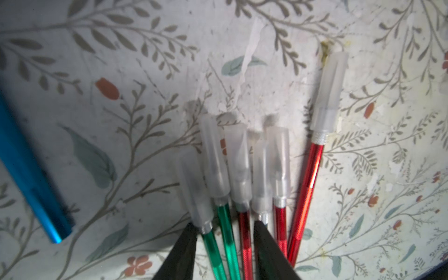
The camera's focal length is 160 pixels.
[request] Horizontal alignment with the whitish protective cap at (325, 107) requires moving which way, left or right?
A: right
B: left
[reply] A
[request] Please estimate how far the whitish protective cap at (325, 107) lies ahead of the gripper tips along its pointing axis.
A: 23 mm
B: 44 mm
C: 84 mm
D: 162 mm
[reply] A
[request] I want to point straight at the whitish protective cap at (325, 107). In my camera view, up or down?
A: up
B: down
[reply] A
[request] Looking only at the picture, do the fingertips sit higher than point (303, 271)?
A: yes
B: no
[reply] A
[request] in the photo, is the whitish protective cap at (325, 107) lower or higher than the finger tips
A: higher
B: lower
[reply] A
